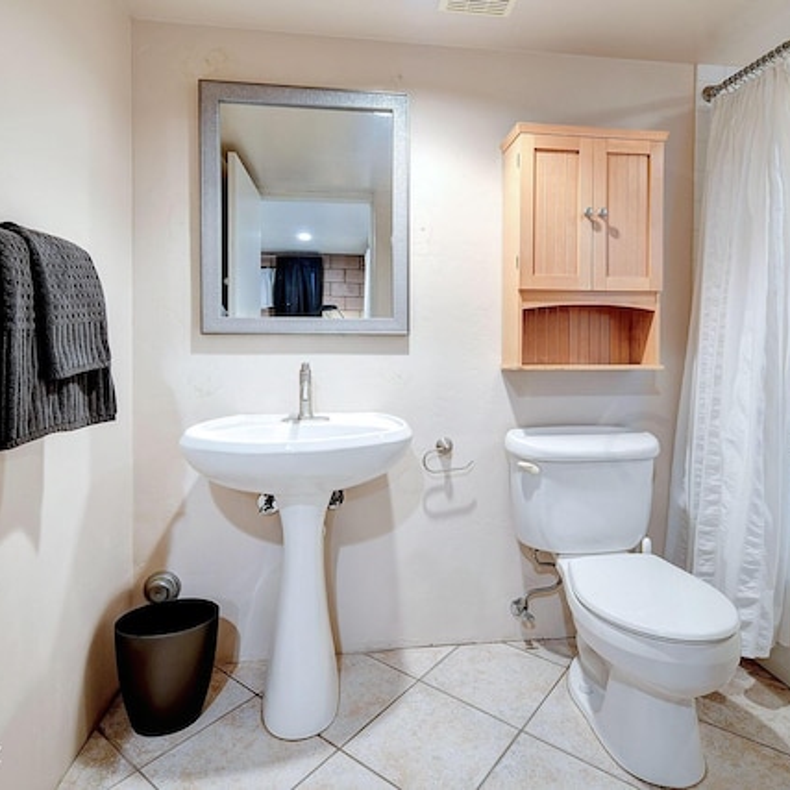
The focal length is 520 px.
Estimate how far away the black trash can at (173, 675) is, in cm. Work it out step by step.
Endpoints: (167, 600), (167, 735)
Actual span ≈ 36.2 cm
Span in the image = 735 - 600 = 135 px
Distance = focal length · actual span / span in the image = 520 · 36.2 / 135 = 139.4 cm
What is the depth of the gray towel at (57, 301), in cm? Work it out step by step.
Endpoints: (13, 222), (65, 380)
Actual span ≈ 33.6 cm
Span in the image = √((65 - 13)² + (380 - 222)²) = 166 px
Distance = focal length · actual span / span in the image = 520 · 33.6 / 166 = 105.3 cm
